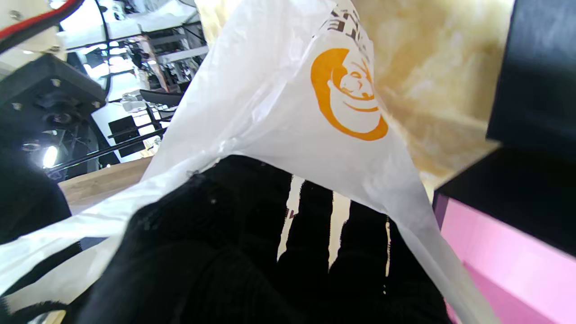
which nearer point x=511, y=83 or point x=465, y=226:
point x=511, y=83
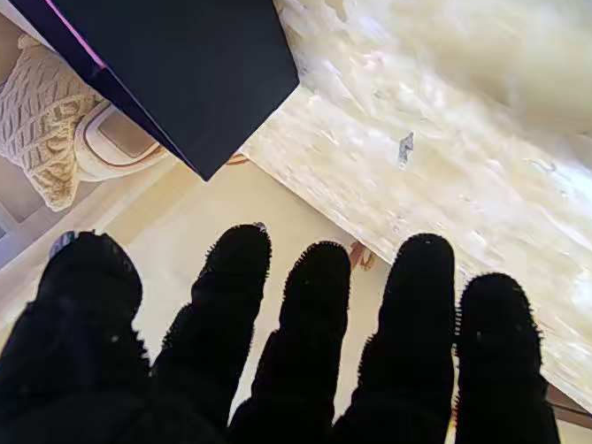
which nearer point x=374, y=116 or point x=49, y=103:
point x=374, y=116
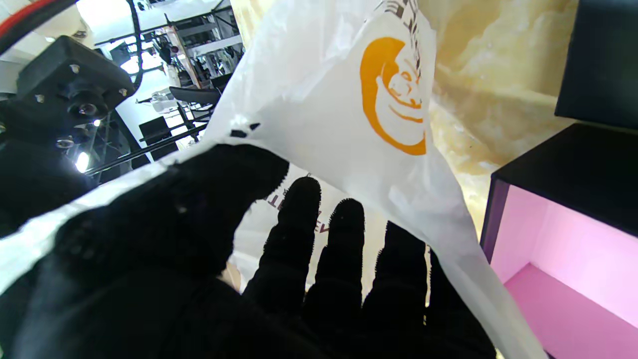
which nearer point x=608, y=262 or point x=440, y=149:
point x=608, y=262
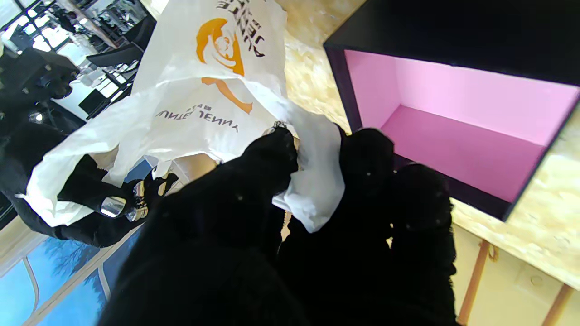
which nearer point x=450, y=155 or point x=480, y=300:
point x=450, y=155
